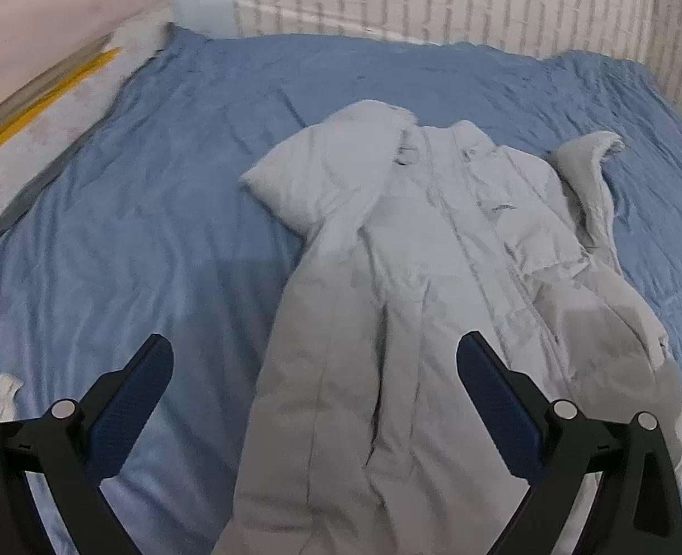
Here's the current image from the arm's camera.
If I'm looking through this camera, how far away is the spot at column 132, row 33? 67.7 cm
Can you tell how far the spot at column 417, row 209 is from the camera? 42.2 cm
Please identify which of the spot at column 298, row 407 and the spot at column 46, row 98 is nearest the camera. the spot at column 298, row 407
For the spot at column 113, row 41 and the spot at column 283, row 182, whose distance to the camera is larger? the spot at column 113, row 41
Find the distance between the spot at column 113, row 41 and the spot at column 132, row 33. 10.7 cm
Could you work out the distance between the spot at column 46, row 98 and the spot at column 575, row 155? 102.9 cm
